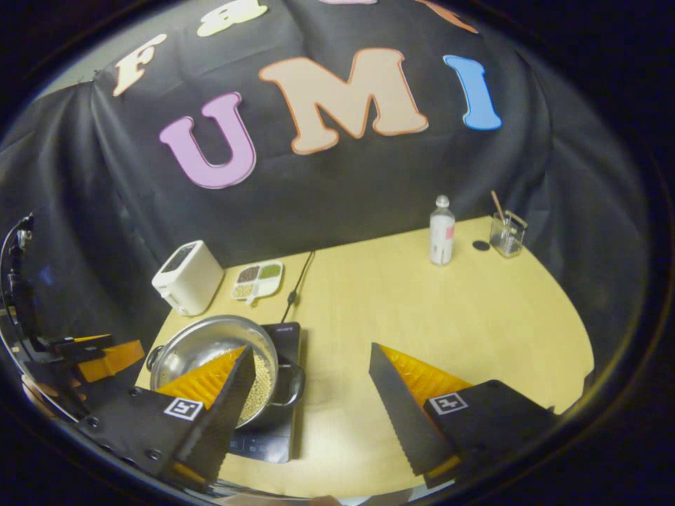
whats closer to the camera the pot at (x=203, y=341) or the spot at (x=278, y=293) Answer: The pot at (x=203, y=341).
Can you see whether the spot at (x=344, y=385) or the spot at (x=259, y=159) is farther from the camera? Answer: The spot at (x=259, y=159).
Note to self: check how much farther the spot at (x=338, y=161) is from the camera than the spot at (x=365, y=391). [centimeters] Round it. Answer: Around 22 centimetres.
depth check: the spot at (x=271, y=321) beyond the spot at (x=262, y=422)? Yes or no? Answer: Yes.
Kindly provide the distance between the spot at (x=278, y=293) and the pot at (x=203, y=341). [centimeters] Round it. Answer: Around 27 centimetres.
